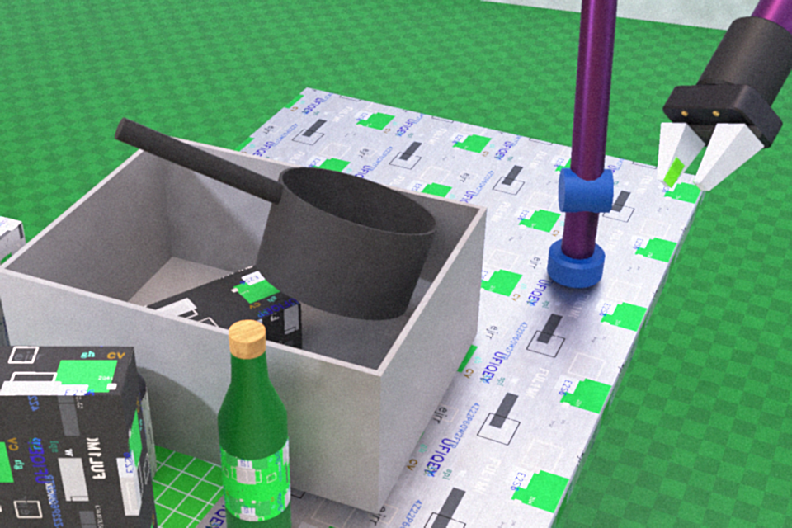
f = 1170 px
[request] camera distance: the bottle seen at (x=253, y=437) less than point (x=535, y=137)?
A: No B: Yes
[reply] B
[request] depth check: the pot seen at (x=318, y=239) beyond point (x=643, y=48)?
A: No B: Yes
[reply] A
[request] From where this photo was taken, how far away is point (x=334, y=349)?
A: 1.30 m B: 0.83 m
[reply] A
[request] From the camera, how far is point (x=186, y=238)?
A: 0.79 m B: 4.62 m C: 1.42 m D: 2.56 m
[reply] C
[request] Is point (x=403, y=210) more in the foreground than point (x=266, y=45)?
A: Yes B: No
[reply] A
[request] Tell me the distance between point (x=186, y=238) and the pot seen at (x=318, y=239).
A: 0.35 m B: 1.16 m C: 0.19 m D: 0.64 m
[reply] A
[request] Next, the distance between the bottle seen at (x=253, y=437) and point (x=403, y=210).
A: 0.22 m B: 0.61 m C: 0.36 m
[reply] C
